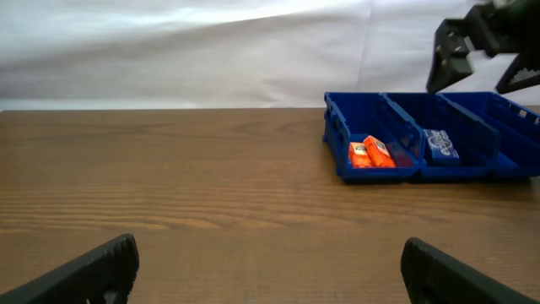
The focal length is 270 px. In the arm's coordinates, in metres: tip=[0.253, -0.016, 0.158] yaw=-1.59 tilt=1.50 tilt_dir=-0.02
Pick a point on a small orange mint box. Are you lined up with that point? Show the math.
Small orange mint box: pixel (377, 151)
Going straight down, the gripper lands: below the picture
Offset right in the picture ≈ 0.149 m
Offset up in the picture ≈ 0.286 m
Picture right, in the arm's axes = (cos(yaw), sin(yaw)) = (cos(-1.59), sin(-1.59)) = (-0.019, -1.000)
Picture up, in the arm's axes = (-sin(yaw), cos(yaw)) = (1.000, -0.019)
Move = offset right × picture right + offset up × picture up = 0.149 × (-0.019, -1.000) + 0.286 × (1.000, -0.019) = (0.283, -0.154) m
New position = tip + move = (0.253, -0.016) + (0.283, -0.154) = (0.536, -0.170) m
Distance to move = √(0.283² + (-0.154)²) = 0.322 m
Lined up (within 0.02 m)? 0.322 ≥ 0.02, so no
